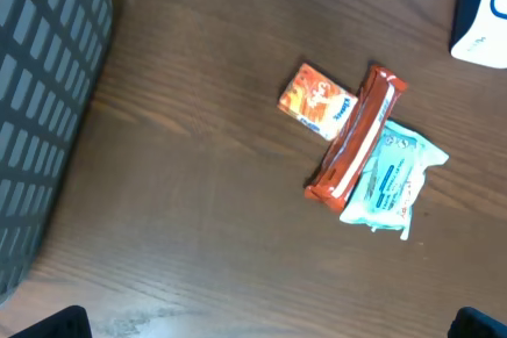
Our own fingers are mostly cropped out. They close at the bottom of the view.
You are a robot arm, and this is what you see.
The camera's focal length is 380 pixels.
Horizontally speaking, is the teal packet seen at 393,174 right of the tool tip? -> yes
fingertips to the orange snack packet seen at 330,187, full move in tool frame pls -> 7 centimeters right / 10 centimeters down / 30 centimeters forward
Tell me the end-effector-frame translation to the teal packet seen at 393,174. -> 14 centimeters right / 9 centimeters down / 31 centimeters forward
